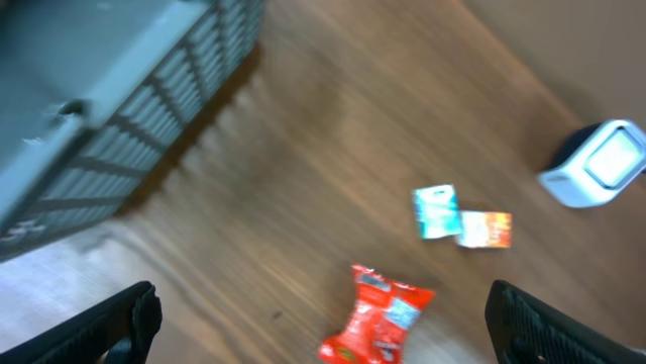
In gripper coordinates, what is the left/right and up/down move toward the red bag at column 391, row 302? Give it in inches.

3.5in to the right, 10.2in down

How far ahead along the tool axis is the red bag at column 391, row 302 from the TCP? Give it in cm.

Approx. 24.8cm

